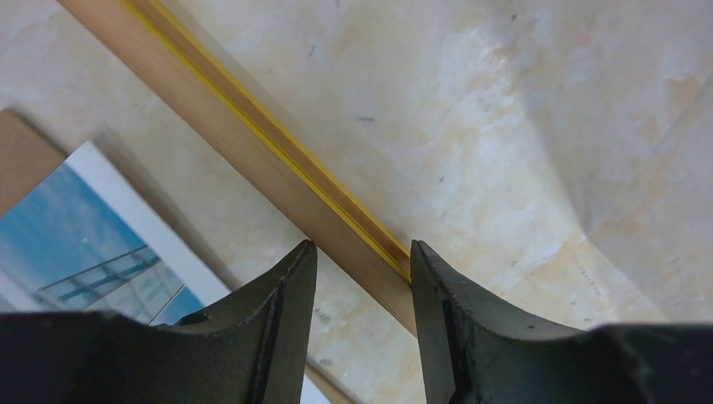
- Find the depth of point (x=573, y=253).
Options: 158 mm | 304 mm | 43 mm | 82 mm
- 158 mm
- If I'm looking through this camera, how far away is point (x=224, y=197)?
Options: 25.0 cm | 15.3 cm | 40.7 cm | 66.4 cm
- 15.3 cm
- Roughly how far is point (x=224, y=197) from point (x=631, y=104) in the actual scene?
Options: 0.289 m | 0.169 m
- 0.169 m
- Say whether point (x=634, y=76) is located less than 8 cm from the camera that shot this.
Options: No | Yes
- No
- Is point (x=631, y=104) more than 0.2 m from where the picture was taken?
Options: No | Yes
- No
